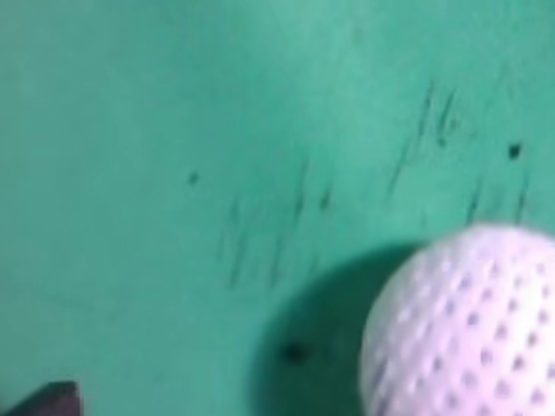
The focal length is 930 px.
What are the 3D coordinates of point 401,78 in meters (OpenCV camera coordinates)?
(0.022, -0.023, 0.163)

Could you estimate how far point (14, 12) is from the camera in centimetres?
16.9

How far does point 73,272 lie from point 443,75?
0.074 metres

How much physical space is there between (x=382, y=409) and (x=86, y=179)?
2.65 inches

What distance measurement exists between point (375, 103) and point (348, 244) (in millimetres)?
25

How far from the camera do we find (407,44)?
162 millimetres

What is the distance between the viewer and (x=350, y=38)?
163mm

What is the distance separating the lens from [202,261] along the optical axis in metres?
0.169

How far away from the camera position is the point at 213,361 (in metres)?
0.170

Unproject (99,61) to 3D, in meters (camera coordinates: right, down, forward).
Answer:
(-0.031, -0.026, 0.168)

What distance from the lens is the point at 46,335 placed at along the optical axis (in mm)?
173

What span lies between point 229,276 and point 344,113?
3.6cm

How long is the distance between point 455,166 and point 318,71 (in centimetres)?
2.9

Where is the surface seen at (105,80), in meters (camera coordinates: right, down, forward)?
(-0.030, -0.022, 0.168)

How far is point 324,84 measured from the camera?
165 millimetres

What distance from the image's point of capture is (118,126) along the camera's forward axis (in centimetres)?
16.9

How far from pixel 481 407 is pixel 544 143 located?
53 mm

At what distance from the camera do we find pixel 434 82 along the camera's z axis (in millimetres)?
162
